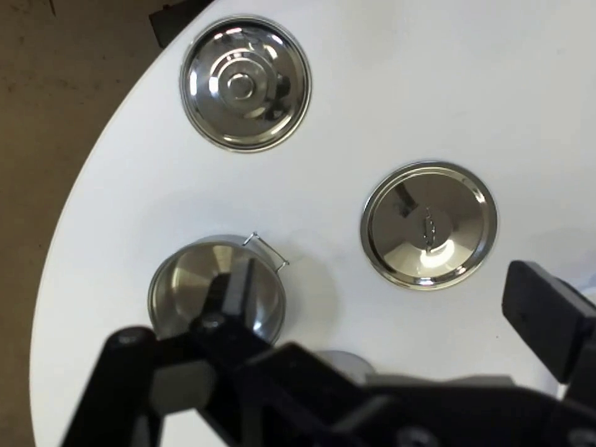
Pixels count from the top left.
What's the z-distance of the knobbed lid @ column 245, row 84 from the camera? No need to be exact.
Approximately 13 inches.
camera to point column 3, row 241 distance pls
No need to be exact.
Approximately 48 inches.
Is the distance from the camera to point column 125, row 18 greater than the distance to point column 226, row 200?
Yes.
Looking at this photo, what's the depth of point column 301, row 210? No need to be exact.
Approximately 14 inches.
